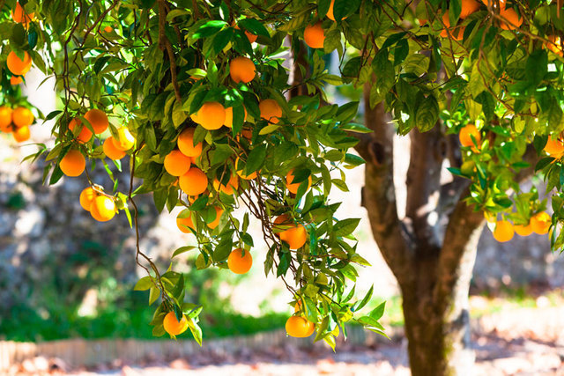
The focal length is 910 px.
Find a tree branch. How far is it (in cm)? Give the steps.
Location: (382, 191)
Opposite edges: (367, 84), (400, 283)
Size in the image = √((400 - 367)² + (283 - 84)²) = 202 px
Actual size ≈ 84.6 cm
Distance from the camera = focal length × actual size / size in the image = 910 × 84.6 / 202 = 381.1 cm
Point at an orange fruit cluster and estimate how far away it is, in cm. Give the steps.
Location: (98, 204)
Opposite edges: (81, 192), (113, 216)
Size in the image = √((113 - 81)² + (216 - 192)²) = 40 px
Actual size ≈ 10.8 cm
Distance from the camera = focal length × actual size / size in the image = 910 × 10.8 / 40 = 245.7 cm
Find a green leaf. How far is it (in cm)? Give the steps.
Location: (426, 114)
Opposite edges: (422, 131), (432, 95)
Size in the image = √((432 - 422)² + (131 - 95)²) = 37 px
Actual size ≈ 9.1 cm
Distance from the camera = focal length × actual size / size in the image = 910 × 9.1 / 37 = 223.8 cm
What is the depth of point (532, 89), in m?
1.854
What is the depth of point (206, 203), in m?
2.284
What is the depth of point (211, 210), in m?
2.283
